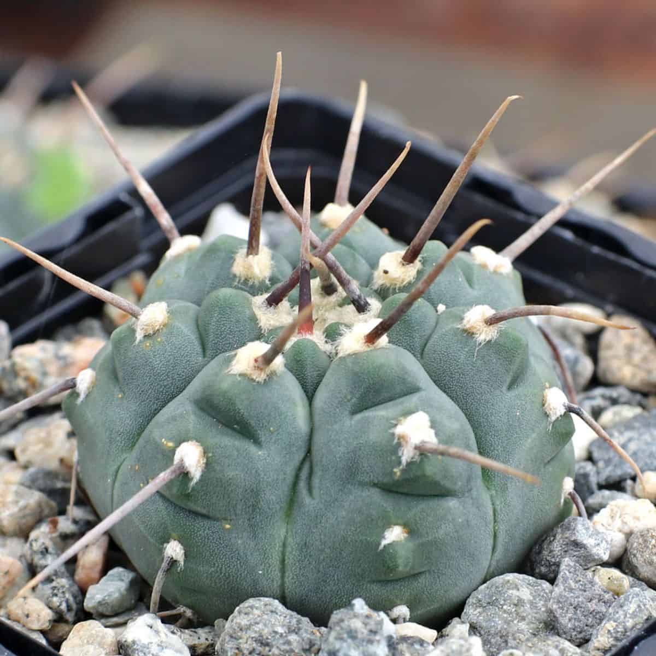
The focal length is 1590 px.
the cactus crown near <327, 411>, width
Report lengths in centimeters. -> 5.3 cm
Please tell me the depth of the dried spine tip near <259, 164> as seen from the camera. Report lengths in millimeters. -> 168 mm
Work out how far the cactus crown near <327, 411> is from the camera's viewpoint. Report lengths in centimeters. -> 16.3 cm
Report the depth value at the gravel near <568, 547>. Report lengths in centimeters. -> 17.6 cm
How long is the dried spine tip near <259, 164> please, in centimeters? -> 2.2 cm
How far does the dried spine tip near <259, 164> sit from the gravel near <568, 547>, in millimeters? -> 54 mm
